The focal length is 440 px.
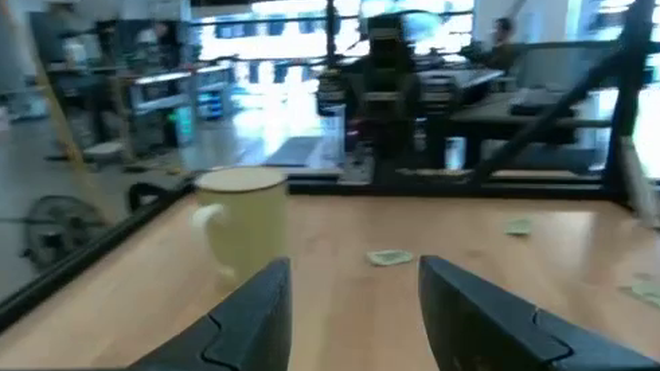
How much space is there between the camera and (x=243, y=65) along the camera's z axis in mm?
4827

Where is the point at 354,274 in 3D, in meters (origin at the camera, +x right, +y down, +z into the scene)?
(0.027, 0.103, 0.500)

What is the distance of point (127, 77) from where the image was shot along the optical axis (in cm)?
414.5

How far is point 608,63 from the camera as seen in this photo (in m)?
0.69

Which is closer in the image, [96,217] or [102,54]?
[96,217]

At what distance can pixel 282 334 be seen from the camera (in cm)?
8.7

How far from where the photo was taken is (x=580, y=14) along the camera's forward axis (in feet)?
12.49

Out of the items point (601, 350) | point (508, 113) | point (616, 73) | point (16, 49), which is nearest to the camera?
point (601, 350)

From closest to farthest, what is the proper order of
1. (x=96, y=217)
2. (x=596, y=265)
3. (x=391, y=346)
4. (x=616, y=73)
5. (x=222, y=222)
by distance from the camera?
1. (x=391, y=346)
2. (x=222, y=222)
3. (x=596, y=265)
4. (x=616, y=73)
5. (x=96, y=217)

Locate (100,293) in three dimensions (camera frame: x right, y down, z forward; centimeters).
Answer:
(-25.4, 11.9, 46.5)

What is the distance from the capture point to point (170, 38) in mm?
4702

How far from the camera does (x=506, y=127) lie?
1.15m

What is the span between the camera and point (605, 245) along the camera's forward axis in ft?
1.86

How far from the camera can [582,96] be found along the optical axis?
0.71 metres

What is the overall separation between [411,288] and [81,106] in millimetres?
4703

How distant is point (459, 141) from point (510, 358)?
1.22 meters

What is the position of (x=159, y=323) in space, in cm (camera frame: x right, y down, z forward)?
(-16.6, 13.4, 41.3)

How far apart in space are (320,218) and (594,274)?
1.185ft

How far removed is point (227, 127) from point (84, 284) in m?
4.70

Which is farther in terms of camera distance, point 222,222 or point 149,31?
point 149,31

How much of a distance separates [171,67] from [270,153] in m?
1.75

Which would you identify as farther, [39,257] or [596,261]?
[39,257]
